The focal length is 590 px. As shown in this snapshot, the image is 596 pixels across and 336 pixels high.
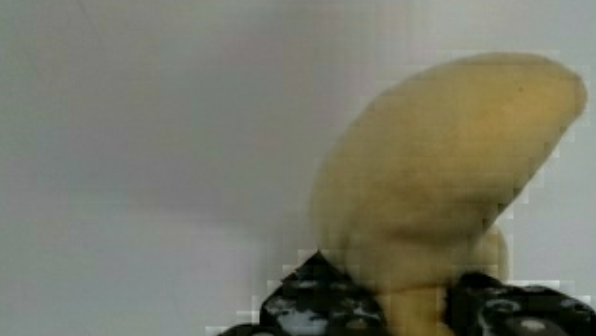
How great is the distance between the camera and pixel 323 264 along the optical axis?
149mm

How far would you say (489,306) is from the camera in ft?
0.42

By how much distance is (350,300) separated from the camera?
12.7cm

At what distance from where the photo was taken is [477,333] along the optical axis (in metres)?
0.13

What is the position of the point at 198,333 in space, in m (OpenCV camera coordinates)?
(-0.034, 0.056, 0.201)

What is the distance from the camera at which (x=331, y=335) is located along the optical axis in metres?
0.11

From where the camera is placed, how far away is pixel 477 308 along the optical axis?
130 mm

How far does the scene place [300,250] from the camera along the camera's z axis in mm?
204

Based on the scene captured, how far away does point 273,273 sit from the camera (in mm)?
203

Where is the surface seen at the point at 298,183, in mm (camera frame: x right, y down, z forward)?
(0, 5, 204)

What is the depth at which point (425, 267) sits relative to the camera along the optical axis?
0.14 metres
